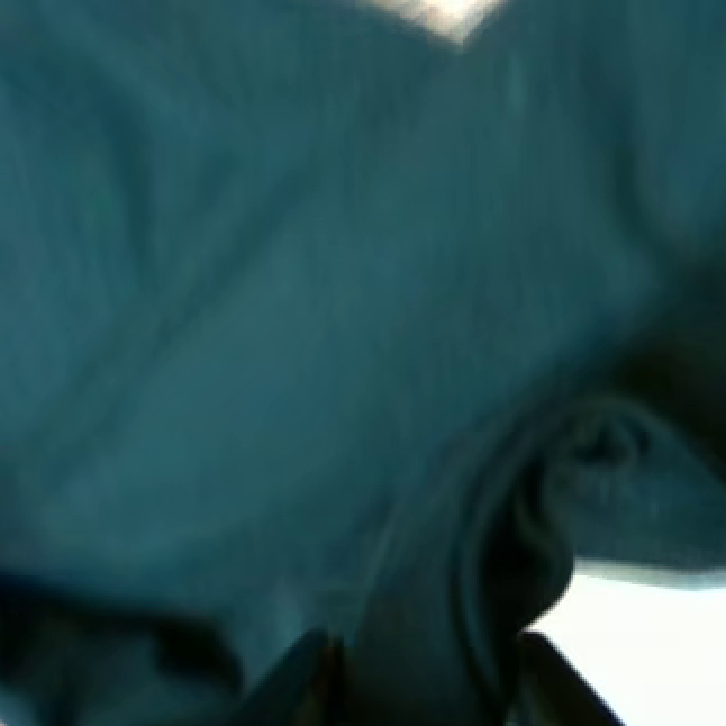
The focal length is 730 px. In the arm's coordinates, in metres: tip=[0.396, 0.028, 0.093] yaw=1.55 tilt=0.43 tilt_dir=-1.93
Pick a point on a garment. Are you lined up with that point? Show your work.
Garment: pixel (270, 315)
Spot straight below the gripper: (586, 429)
Offset right in the image ≈ -0.095 m
Offset up in the image ≈ 0.023 m
Image right, in the arm's axes = (cos(yaw), sin(yaw)) = (cos(1.55), sin(1.55)) = (0.021, 1.000)
Image up, in the arm's axes = (-sin(yaw), cos(yaw)) = (-1.000, 0.021)
Move = offset right · image right + offset up · image up = -0.095 · (0.021, 1.000) + 0.023 · (-1.000, 0.021) = (-0.025, -0.095) m
New position = tip + move = (0.396, 0.028) + (-0.025, -0.095) = (0.371, -0.067) m
Distance to move = √((-0.025)² + (-0.095)²) = 0.098 m
Lined up (within 0.02 m)? 0.098 ≥ 0.02, so no
